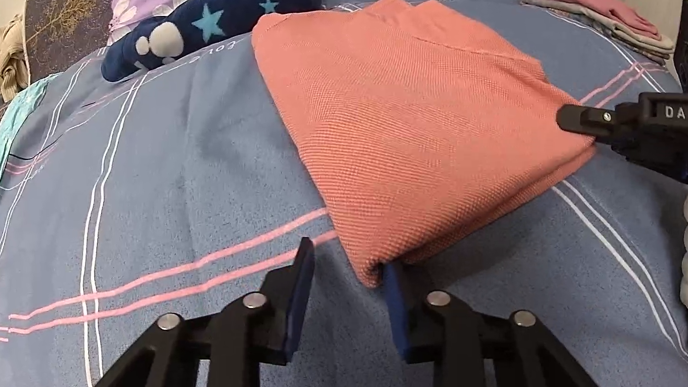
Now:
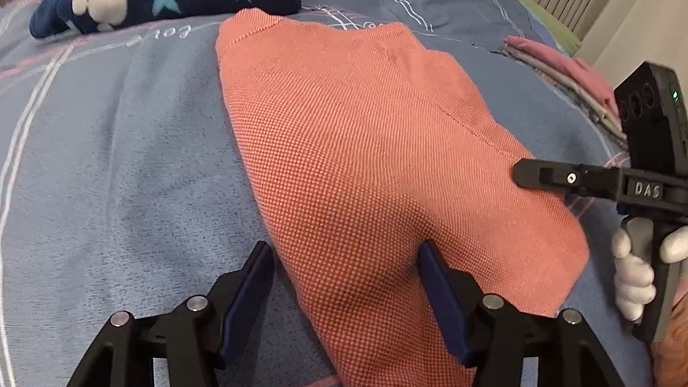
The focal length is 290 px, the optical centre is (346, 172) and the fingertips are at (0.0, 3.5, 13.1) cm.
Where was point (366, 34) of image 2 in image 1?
[364, 10]
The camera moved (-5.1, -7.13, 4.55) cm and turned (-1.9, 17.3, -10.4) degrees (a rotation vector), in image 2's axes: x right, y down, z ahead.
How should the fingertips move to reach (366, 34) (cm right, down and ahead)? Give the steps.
Match in image 1: (364, 10)
Lens distortion: too large to triangulate
Depth ≈ 24.1 cm
Right of the camera ≈ 1.7 cm
Down from the camera ≈ -12.5 cm
Offset = (right, down, depth) - fingertips = (1.7, -12.5, 24.1) - (0.0, 3.5, 13.1) = (1.7, -16.0, 11.0) cm
If I closed now, would that point be between the fingertips? no
